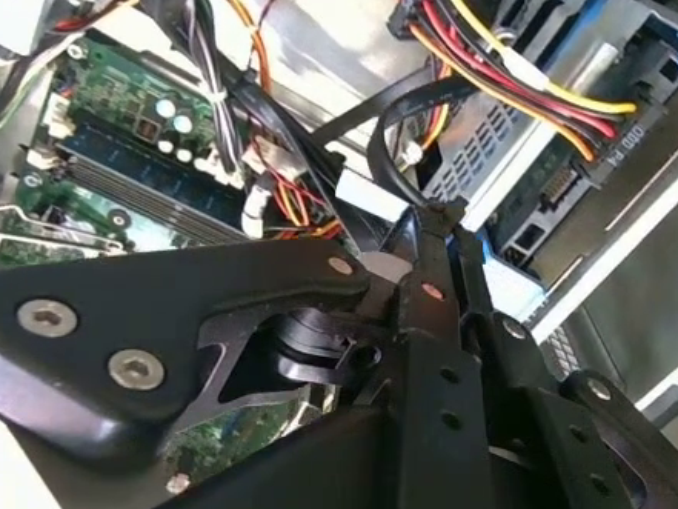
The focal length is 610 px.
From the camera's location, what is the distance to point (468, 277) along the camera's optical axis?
5.46 inches

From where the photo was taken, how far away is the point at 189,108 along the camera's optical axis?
0.29 m

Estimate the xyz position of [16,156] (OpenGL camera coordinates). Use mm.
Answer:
(-160, 49, -320)

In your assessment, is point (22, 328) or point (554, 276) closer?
point (22, 328)

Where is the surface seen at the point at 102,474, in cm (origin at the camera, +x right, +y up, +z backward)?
(-2.6, -2.5, -6.9)

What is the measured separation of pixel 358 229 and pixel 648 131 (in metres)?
0.12

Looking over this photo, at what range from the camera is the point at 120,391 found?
69 millimetres

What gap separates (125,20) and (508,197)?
196mm

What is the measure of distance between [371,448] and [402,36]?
0.12 metres

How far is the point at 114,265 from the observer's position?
0.289 ft

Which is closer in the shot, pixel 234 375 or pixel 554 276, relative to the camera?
pixel 234 375

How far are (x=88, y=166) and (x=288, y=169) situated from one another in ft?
0.34

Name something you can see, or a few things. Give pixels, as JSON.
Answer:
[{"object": "disk wire", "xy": [383, 153]}]

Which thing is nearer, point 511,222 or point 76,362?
point 76,362

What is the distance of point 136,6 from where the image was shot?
0.28 metres

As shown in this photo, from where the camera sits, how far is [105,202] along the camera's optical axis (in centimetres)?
32.2

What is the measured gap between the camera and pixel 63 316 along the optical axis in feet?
0.25

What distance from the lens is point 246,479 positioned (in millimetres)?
68
